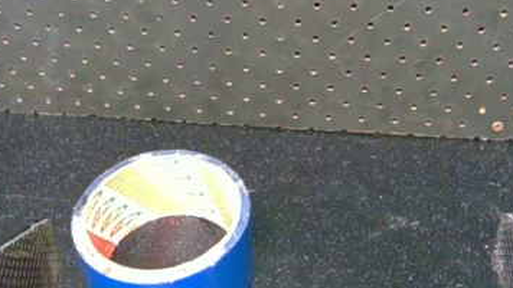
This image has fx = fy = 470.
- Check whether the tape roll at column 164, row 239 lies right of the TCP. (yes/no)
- no
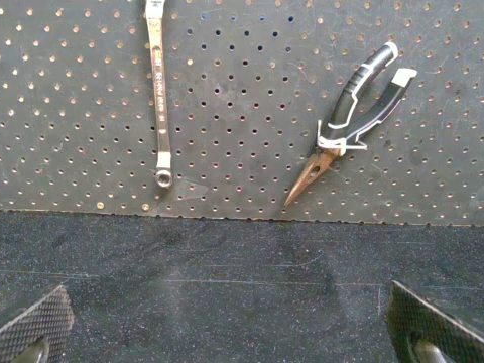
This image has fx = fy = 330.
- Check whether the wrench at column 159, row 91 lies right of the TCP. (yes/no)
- no
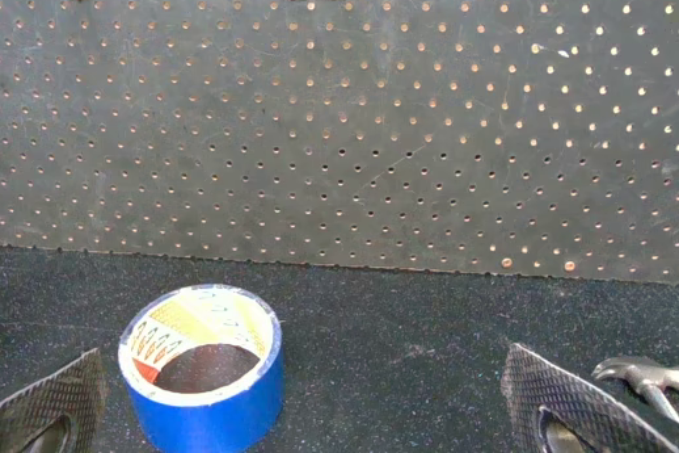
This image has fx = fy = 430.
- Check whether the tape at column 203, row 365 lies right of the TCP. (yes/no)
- no
